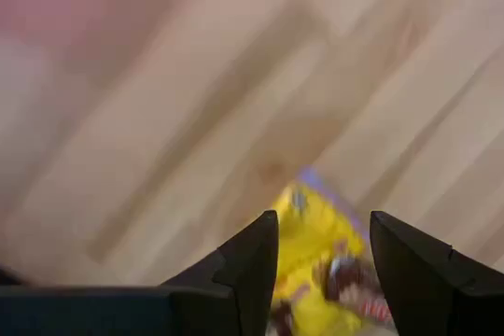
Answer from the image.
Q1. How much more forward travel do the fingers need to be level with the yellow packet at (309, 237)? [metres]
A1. About 0.099 m

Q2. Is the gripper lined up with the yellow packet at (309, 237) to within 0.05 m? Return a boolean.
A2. False

